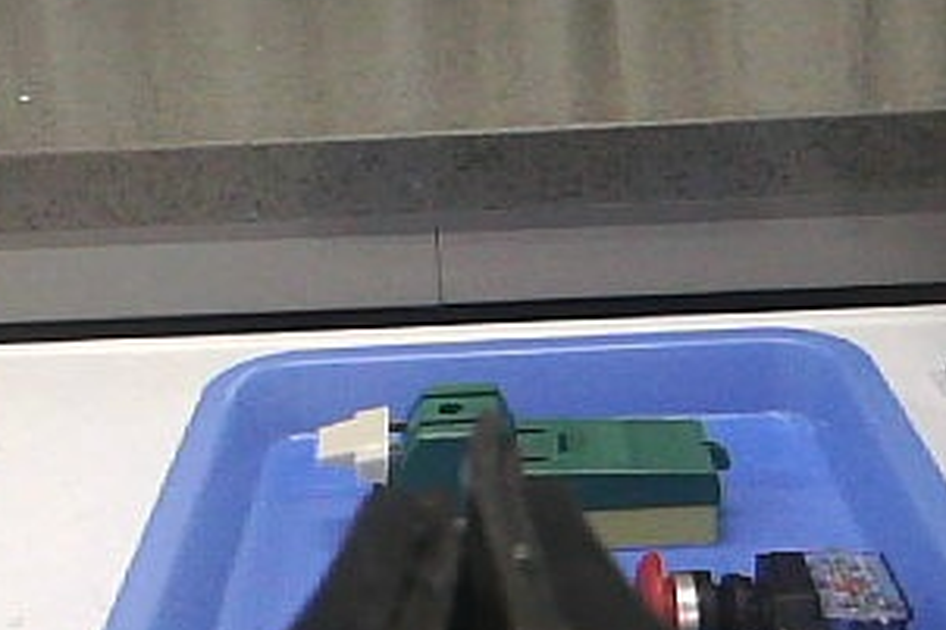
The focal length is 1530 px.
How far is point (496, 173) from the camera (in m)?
0.71
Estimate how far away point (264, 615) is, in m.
0.50
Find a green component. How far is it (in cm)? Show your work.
Pixel: (640, 474)
Opposite edges: (401, 440), (720, 493)
Apparent span = sqrt((720 - 401)^2 + (493 - 440)^2) = 323 px
Actual span: about 10.9 cm
Depth = focal length * actual span / apparent span = 1530 * 10.9 / 323 = 51.6 cm
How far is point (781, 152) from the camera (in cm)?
70.4
